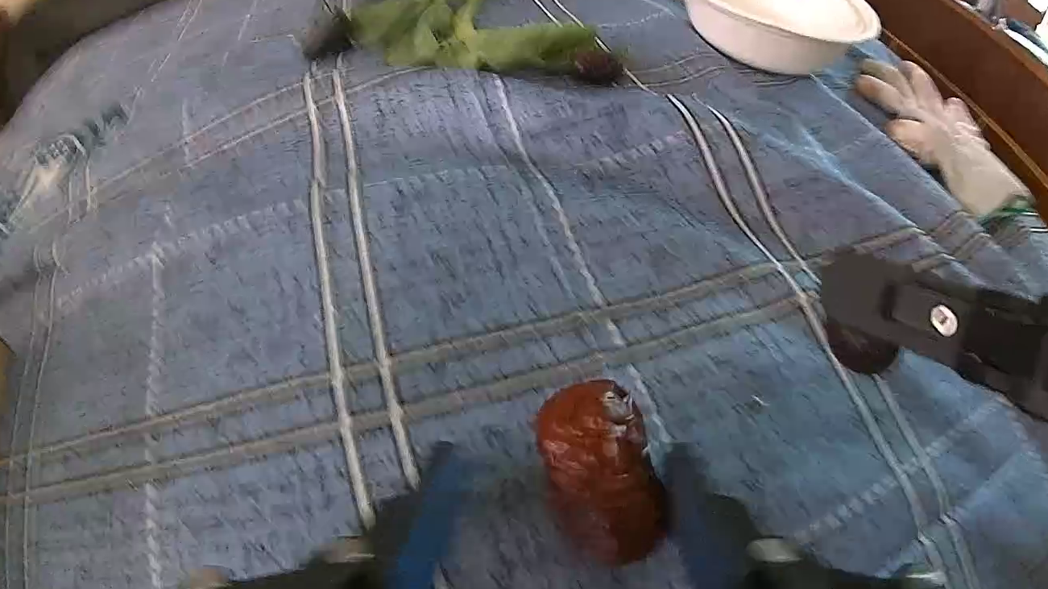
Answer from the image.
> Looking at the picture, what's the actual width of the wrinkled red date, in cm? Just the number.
2.3
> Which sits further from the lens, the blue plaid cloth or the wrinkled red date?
blue plaid cloth
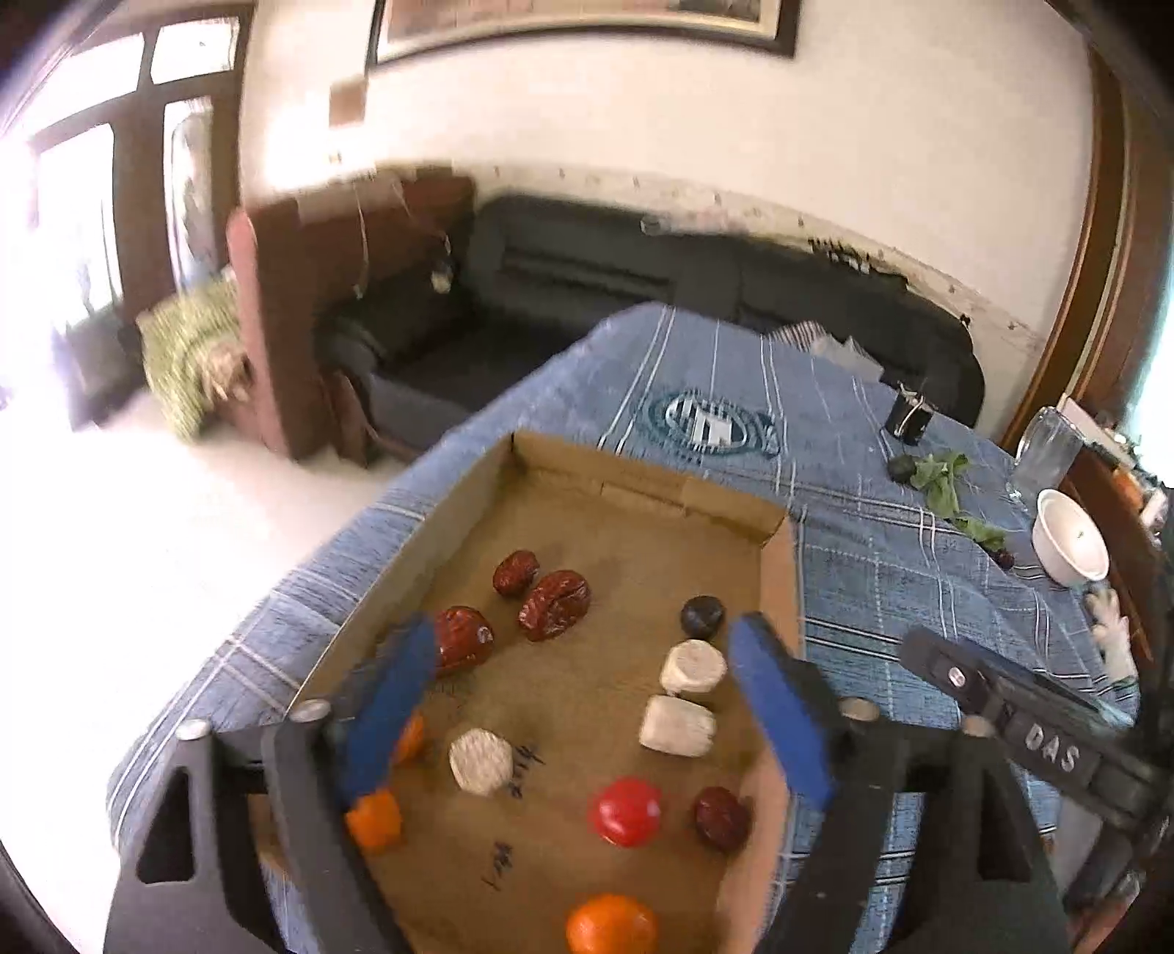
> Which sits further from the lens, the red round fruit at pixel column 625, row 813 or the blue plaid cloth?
blue plaid cloth
